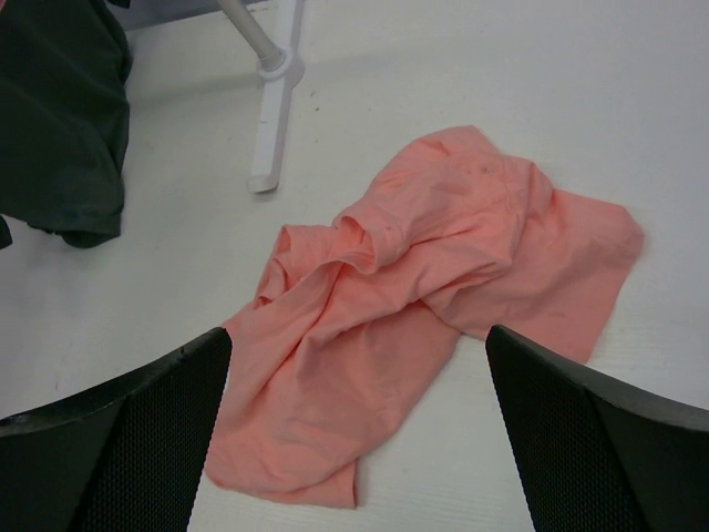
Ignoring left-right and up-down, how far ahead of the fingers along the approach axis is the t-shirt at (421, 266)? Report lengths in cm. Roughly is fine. 16 centimetres
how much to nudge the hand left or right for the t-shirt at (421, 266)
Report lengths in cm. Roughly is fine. right: 5 centimetres
